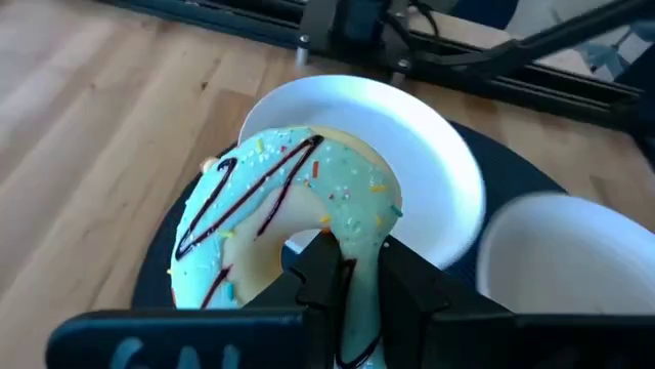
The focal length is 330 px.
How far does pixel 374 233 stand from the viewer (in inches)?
3.51

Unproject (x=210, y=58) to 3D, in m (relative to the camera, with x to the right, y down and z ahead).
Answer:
(-0.118, -0.128, 0.327)

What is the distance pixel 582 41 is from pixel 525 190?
16.8 centimetres

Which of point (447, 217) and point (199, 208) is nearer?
point (199, 208)

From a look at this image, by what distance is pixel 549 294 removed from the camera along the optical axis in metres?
0.241

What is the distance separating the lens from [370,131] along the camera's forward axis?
0.300 m

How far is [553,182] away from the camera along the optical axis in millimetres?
320

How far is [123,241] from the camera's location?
0.682ft

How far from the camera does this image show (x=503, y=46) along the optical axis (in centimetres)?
35.8

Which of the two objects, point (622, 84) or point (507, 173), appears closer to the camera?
point (507, 173)

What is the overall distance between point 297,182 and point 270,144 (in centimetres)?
1.6

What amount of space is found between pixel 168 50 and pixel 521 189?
1.190ft

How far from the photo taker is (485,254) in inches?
8.84

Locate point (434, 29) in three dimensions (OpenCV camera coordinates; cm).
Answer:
(13.0, -19.8, 41.1)

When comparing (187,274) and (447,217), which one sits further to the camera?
(447,217)

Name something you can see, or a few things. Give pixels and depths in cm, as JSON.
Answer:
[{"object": "mint donut", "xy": [287, 209], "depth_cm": 9.7}]

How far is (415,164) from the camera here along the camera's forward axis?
28.9 cm

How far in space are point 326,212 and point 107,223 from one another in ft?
0.612
